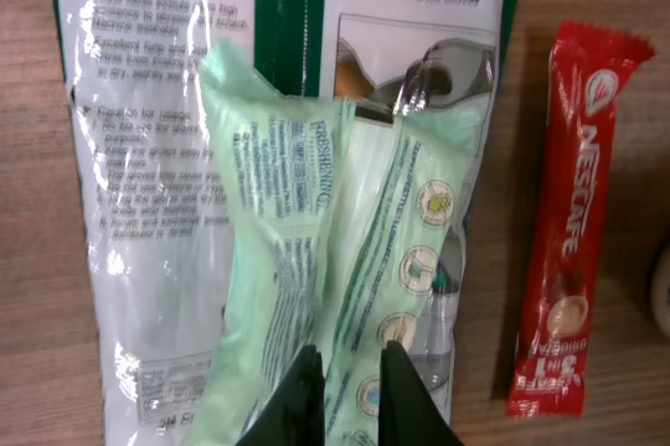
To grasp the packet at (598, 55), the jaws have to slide right.
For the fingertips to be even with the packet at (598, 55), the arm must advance 7.5cm.
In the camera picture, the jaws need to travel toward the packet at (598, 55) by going up.
